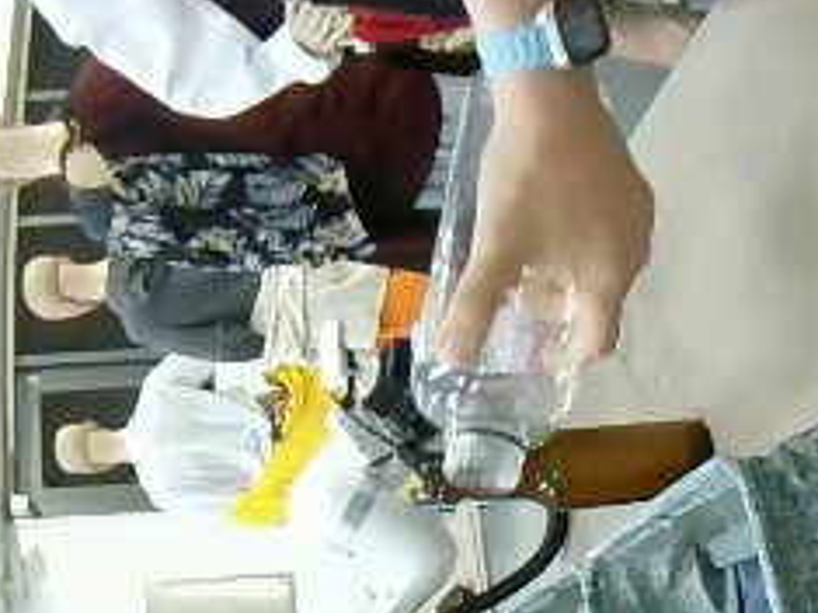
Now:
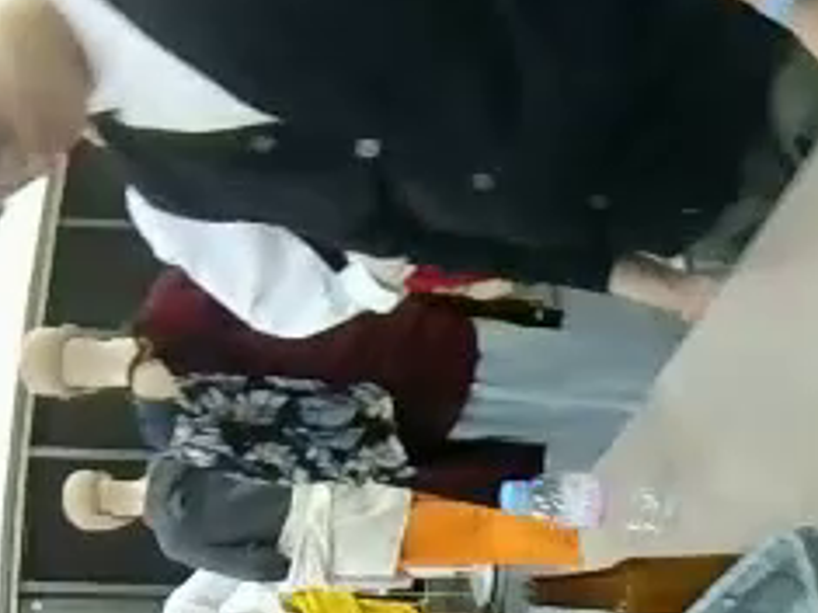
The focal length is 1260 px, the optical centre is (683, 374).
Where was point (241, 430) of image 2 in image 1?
[184, 215]
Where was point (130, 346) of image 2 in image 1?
[60, 131]
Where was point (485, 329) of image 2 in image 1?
[448, 86]
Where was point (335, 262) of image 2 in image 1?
[260, 29]
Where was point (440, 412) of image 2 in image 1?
[403, 181]
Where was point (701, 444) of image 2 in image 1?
[652, 266]
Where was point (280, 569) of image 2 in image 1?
[254, 347]
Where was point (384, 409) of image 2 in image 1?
[338, 182]
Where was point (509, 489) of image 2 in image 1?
hidden
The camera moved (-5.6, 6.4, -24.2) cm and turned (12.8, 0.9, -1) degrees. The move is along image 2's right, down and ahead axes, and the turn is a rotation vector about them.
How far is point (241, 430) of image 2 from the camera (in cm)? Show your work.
Match in image 1: (184, 215)
Lens distortion: too large to triangulate
Depth ≈ 225.3 cm
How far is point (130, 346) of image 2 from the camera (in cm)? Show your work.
Match in image 1: (60, 131)
Lens distortion: too large to triangulate
Depth ≈ 229.9 cm
